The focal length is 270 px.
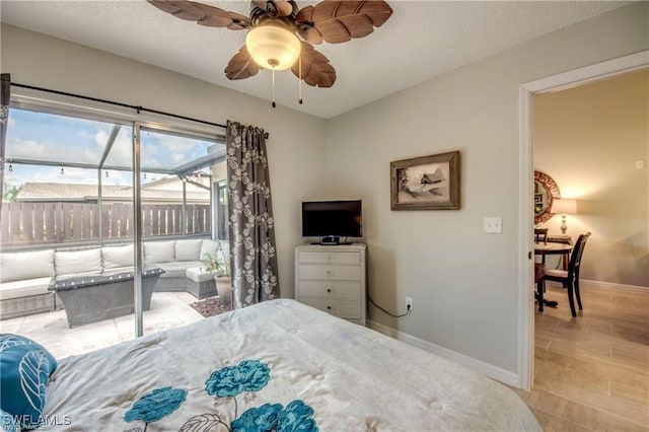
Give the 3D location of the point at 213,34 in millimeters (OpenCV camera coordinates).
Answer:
(-767, -1250, 1856)

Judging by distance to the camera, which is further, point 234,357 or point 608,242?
point 608,242

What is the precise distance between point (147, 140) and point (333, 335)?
2.21 metres

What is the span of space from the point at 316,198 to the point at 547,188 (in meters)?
4.48

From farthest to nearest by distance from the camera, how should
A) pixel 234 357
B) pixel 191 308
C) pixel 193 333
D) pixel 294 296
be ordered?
pixel 294 296 > pixel 191 308 > pixel 193 333 > pixel 234 357

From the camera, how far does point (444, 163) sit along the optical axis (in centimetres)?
241

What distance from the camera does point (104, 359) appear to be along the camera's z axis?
1247 millimetres

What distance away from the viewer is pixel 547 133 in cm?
484

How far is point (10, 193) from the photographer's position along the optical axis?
1835 millimetres

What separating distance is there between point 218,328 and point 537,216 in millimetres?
5826

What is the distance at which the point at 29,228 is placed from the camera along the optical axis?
1956 mm

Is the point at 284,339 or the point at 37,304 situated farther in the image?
the point at 37,304

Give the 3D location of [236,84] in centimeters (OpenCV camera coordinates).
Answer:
(-84, -126, 258)

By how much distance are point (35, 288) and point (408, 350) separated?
9.16ft

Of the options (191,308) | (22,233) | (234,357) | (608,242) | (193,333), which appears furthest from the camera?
(608,242)

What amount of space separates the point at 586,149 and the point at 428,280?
4334mm

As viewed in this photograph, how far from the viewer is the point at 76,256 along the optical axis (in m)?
2.21

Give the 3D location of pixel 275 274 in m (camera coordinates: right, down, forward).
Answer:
(-0.52, 0.62, 2.84)

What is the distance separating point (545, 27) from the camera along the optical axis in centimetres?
183

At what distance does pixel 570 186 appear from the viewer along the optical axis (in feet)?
15.7

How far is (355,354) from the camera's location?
1.25 meters

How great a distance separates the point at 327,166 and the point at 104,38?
2.36m

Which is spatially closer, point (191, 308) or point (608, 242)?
point (191, 308)
